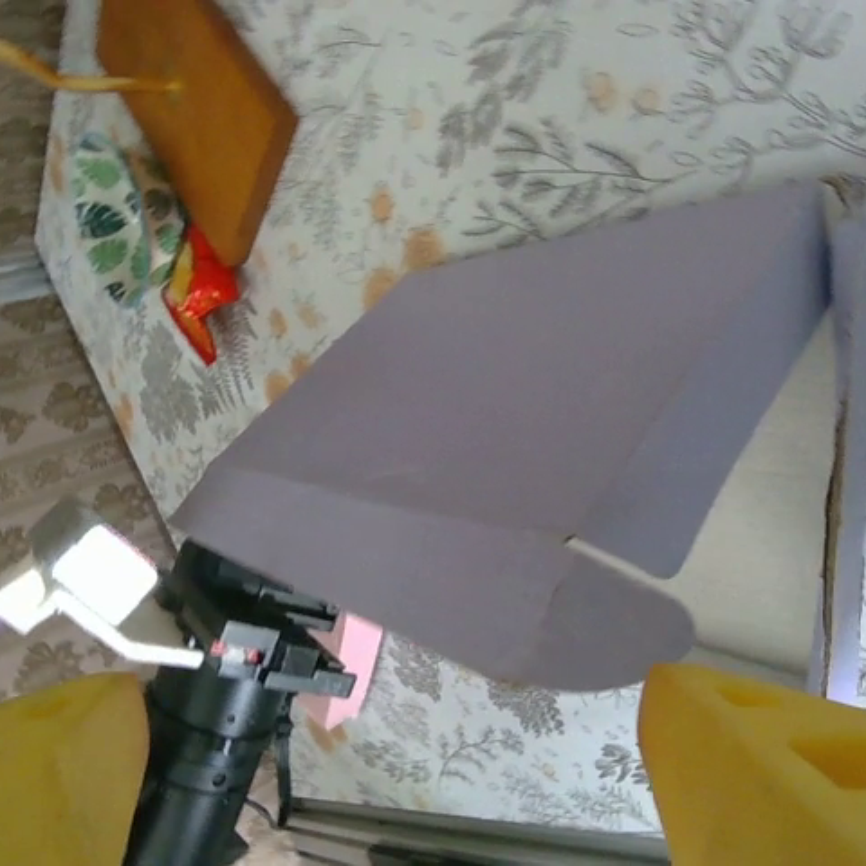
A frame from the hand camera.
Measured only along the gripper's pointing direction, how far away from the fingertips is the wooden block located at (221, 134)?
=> ~393 mm.
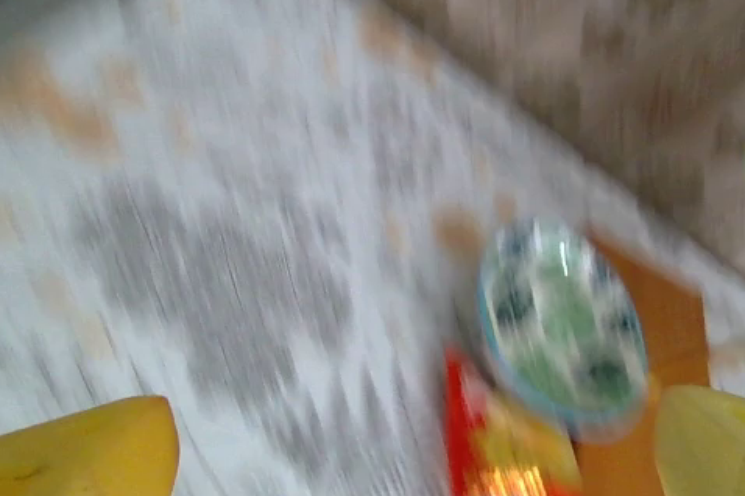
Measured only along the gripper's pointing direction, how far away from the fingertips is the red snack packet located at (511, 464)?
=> ~155 mm.
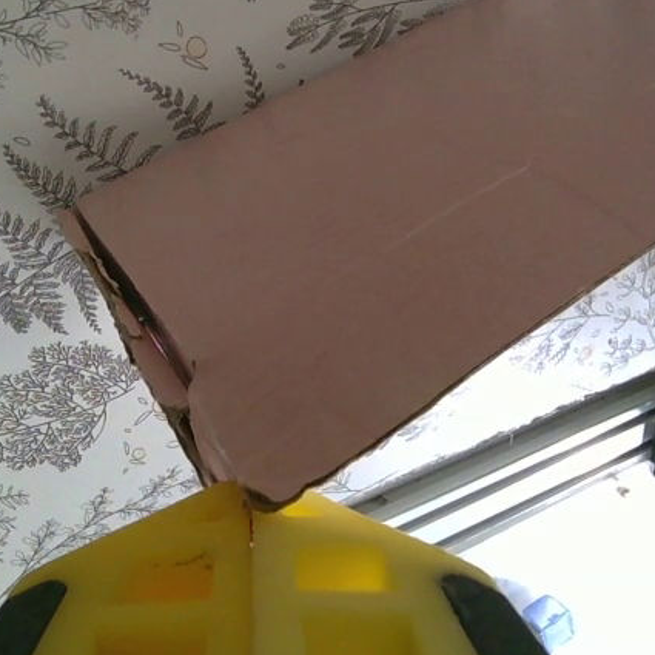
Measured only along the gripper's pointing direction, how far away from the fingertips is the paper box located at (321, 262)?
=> ~40 mm.
